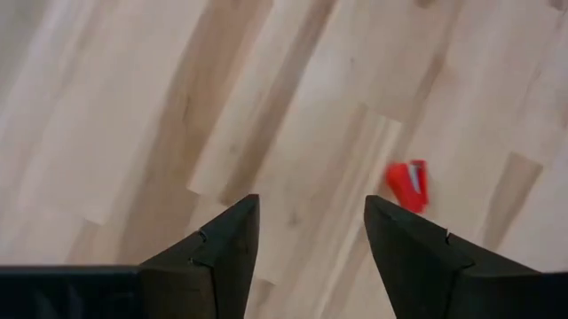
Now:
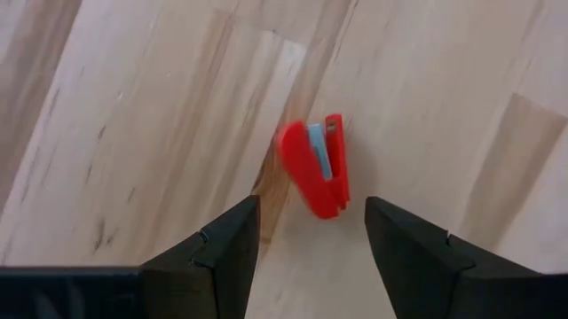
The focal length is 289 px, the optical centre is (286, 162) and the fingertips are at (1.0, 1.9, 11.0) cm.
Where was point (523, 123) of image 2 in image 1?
[516, 168]
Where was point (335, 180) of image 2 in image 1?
[421, 193]
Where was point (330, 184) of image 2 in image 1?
[419, 195]
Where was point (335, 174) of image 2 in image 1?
[421, 190]
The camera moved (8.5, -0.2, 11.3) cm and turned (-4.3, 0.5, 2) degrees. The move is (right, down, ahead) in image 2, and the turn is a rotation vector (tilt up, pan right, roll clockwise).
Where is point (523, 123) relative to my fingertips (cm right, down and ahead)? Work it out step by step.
In image 1: (516, 168)
Lens distortion: small
With the camera's turn undone = (516, 168) rotated by (4.3, -0.5, -2) degrees = (512, 138)
Parallax in y = 138 − 123 = 15 px
Pixels from centre = 138 − 162 = -24 px
Depth = (focal length × move down − pixels from centre × move ahead) ÷ parallax = (289 × (-0.2) − (-24) × 11.3) ÷ 15 = (-57.8 − (-271.2)) ÷ 15 = 213.4 ÷ 15 = 14.2 cm
Right of the camera ≈ 11.8 cm
Down from the camera ≈ -1.9 cm
From the fingertips = (right, down, depth) − fingertips = (11.8, -1.9, 14.2) − (1.0, 1.9, 11.0) = (10.8, -3.8, 3.2) cm
Between the fingers? no
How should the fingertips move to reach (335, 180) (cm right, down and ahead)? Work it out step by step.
In image 1: (421, 193)
Lens distortion: small
With the camera's turn undone = (421, 193) rotated by (4.3, -0.5, -2) degrees = (418, 166)
Parallax in x = 418 − 335 = 83 px
Pixels from centre = 418 − 286 = 132 px
Depth = (focal length × move right − pixels from centre × move ahead) ÷ parallax = (289 × 8.5 − 132 × 11.3) ÷ 83 = (2456.5 − 1491.6) ÷ 83 = 964.9 ÷ 83 = 11.6 cm
Right of the camera = (x − centre x) × depth ÷ focal length = (335 − 286) × 11.6 ÷ 289 = 2.0 cm
Down from the camera = (y − centre y) × depth ÷ focal length = (180 − 162) × 11.6 ÷ 289 = 0.7 cm
From the fingertips = (right, down, depth) − fingertips = (2.0, 0.7, 11.6) − (1.0, 1.9, 11.0) = (1.0, -1.2, 0.6) cm
Between the fingers? maybe
